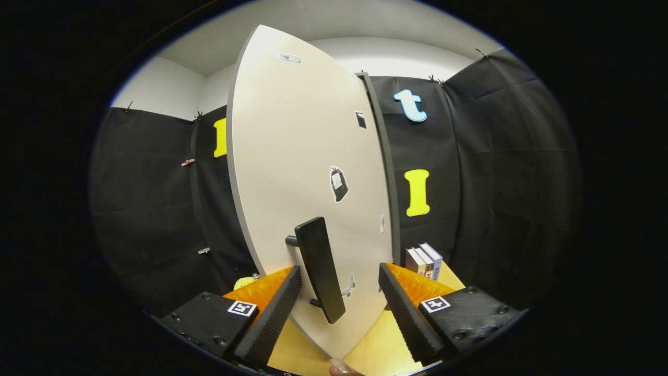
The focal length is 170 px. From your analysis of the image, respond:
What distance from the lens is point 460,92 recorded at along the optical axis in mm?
626

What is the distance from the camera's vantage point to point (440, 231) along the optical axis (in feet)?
2.968

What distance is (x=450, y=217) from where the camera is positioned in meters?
0.880

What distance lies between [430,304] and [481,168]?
3.183ft

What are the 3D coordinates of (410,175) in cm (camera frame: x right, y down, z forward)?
(40.5, -12.6, 88.7)

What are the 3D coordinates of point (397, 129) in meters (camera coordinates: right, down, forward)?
(0.333, -0.423, 0.857)

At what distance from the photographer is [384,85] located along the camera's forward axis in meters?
0.824

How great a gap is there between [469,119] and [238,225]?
148.0 centimetres

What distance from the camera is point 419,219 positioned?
3.011ft

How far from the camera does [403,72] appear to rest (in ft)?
2.602

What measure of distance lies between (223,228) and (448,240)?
138.2 cm

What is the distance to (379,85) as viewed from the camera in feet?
2.717

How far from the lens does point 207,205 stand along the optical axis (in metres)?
0.800

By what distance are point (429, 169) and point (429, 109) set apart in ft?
1.407
